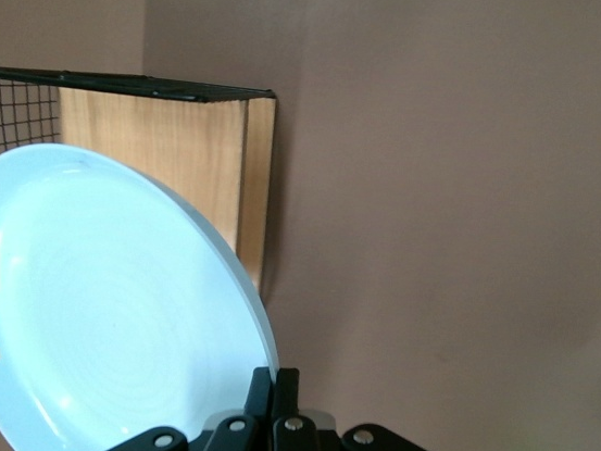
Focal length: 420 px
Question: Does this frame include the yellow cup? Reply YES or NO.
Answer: NO

Question: From the camera, how far is the spot at pixel <263, 163>?
Answer: Roughly 477 mm

Question: Does the camera see the spot at pixel <54, 304> at a greater distance than the spot at pixel <8, 51>? Reply YES or NO.
Answer: NO

